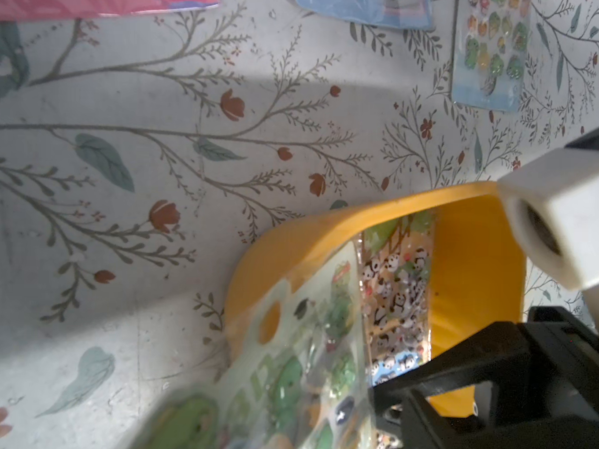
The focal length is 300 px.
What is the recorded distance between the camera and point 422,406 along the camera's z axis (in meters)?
0.081

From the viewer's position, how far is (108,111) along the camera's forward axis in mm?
110

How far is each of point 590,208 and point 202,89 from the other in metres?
0.131

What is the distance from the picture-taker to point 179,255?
0.127 m

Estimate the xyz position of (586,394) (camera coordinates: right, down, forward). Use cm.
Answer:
(9.1, 5.0, 8.9)

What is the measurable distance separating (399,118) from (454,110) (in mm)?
60

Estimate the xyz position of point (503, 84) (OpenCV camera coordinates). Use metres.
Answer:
(0.167, -0.106, 0.243)

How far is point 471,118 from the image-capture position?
0.748 ft

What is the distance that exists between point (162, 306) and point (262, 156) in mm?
76

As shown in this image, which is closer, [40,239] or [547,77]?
[40,239]

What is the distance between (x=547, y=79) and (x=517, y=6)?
0.087 meters

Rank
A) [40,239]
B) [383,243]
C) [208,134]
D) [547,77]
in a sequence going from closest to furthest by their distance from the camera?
[40,239]
[208,134]
[383,243]
[547,77]

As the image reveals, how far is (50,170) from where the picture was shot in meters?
0.103

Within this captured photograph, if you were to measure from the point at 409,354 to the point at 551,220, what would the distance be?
0.131m

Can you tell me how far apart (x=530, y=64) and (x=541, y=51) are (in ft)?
0.075

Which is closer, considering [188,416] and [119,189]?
[188,416]

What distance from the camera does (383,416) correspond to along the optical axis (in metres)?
0.129

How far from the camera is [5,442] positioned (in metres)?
0.103

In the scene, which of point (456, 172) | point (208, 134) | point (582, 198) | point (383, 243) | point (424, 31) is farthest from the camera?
point (456, 172)

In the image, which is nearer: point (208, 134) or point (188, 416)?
point (188, 416)

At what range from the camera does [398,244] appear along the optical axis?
0.526 feet

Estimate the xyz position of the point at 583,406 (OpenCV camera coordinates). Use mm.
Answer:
(89, 53, 88)

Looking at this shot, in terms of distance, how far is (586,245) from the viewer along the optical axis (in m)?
0.069
